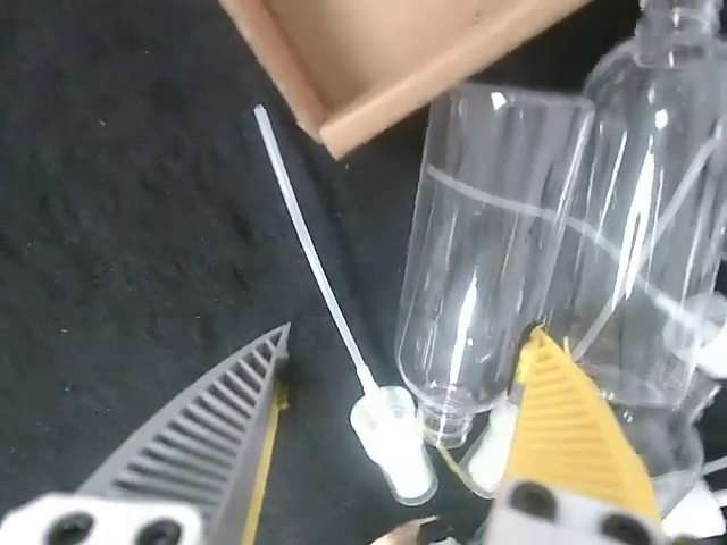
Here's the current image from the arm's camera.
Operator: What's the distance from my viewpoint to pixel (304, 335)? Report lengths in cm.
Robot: 18.8cm from the camera.
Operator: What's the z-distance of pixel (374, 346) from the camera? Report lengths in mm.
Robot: About 189mm from the camera.
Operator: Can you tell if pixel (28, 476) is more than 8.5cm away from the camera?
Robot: yes
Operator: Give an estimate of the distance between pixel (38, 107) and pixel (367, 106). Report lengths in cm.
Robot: ~11.5cm
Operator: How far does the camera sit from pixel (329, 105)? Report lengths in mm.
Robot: 161mm, roughly.
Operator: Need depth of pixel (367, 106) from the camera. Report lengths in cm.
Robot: Approximately 11.5cm.
